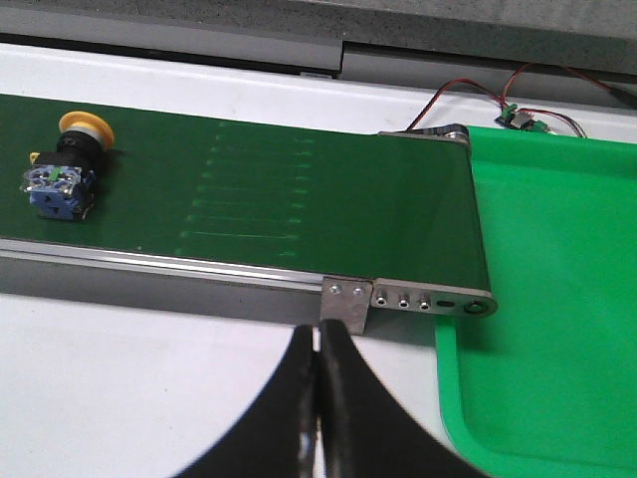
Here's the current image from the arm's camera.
From this vantage point, how far off is point [504, 203]?
[1] 0.457 metres
[2] 0.261 metres
[3] 0.149 metres
[4] 0.085 metres
[1]
What depth would a depth sensor at the camera report for point [518, 146]?
[1] 1.015 metres
[2] 0.477 metres
[2]
In the actual world, point [565, 21] is how far from point [518, 146]?
[1] 0.096 metres
[2] 0.151 metres
[3] 0.062 metres
[2]
What depth does the camera see point [44, 20] at?
[1] 1.030 metres
[2] 0.554 metres
[2]
